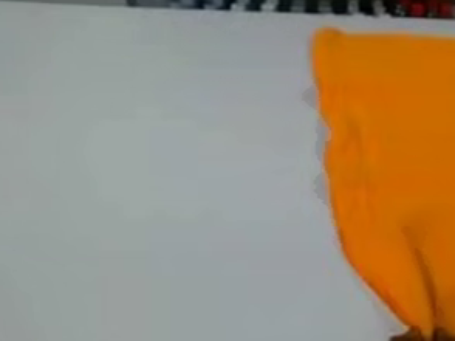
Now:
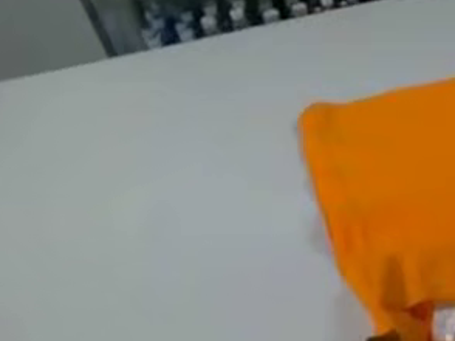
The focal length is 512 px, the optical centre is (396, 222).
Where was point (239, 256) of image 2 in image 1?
[206, 220]
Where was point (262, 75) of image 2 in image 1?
[278, 56]
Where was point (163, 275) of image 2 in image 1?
[118, 221]
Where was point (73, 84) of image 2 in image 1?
[83, 20]
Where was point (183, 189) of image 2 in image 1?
[166, 143]
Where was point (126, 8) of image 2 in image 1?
out of view
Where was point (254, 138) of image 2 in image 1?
[254, 111]
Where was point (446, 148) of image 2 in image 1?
[450, 164]
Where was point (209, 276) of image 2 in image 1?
[168, 233]
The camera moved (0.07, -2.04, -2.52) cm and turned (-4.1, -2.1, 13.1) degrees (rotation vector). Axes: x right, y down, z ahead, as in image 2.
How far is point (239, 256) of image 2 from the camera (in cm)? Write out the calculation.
Same point in image 1: (206, 220)
Lens distortion: small
Without the rotation = (206, 220) rotated by (4.1, 2.1, -13.1) degrees = (227, 224)
Shift in y = 224 - 256 = -32 px
Pixels from centre = 224 - 222 = 2 px
Depth = (focal length * move down - pixels from centre * move ahead) / shift = (512 * (-2.04) - 2 * (-2.52)) / (-32) = (-1044.48 - (-5.04)) / (-32) = -1039.44 / (-32) = 32.5 cm
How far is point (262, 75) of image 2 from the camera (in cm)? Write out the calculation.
Same point in image 1: (278, 56)
Lens distortion: small
Without the rotation = (278, 56) rotated by (4.1, 2.1, -13.1) degrees = (256, 46)
Shift in y = 46 - 75 = -29 px
Pixels from centre = 46 - 222 = -176 px
Depth = (focal length * move down - pixels from centre * move ahead) / shift = (512 * (-2.04) - (-176) * (-2.52)) / (-29) = (-1044.48 - 443.52) / (-29) = -1488 / (-29) = 51.3 cm
